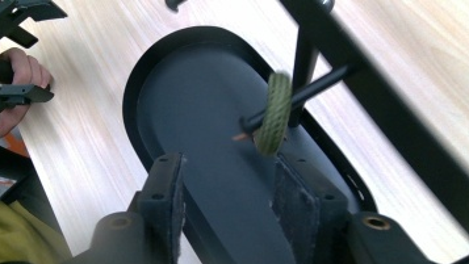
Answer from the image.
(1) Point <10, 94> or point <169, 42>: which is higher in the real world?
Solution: Point <10, 94> is higher.
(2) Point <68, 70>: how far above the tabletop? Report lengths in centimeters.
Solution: It's 0.0 centimeters up.
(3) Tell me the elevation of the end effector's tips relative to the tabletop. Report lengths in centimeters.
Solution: The tips are 17.6 centimeters up.
